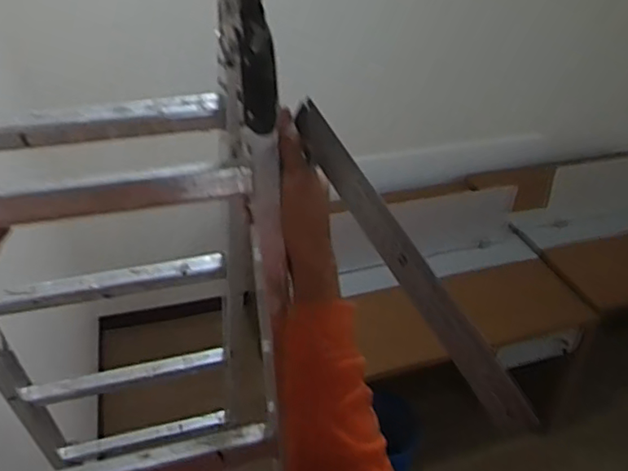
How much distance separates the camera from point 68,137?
58.6 cm

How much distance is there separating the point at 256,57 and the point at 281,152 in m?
0.079

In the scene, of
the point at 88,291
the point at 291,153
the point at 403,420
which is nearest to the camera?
the point at 291,153

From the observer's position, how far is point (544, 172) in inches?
103.96

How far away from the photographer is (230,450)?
23.08 inches

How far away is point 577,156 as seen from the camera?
2.468 metres

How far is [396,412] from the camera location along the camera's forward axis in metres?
1.838

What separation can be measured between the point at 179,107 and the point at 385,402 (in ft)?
4.771

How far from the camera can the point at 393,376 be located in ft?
5.911

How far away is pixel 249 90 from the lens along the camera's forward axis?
473 millimetres

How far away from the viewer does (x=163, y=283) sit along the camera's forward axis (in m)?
0.820

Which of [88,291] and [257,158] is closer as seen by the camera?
[257,158]

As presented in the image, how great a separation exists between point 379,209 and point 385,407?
1545 mm

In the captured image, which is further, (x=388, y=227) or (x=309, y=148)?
(x=309, y=148)

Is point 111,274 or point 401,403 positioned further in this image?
point 401,403

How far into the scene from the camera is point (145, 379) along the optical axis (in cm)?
104.4

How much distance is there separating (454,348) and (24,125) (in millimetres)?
446

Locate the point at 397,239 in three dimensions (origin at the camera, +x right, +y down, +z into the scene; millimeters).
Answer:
(63, 3, 444)

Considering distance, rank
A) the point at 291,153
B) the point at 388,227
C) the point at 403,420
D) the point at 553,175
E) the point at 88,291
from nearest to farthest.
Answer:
the point at 388,227, the point at 291,153, the point at 88,291, the point at 403,420, the point at 553,175

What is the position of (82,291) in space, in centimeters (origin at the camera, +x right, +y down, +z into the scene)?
(-30.7, 7.4, 79.8)

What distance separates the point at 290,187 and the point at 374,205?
0.080m

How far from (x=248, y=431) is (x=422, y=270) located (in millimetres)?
284

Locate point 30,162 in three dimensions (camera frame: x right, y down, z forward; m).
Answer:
(-0.521, -0.134, 1.106)
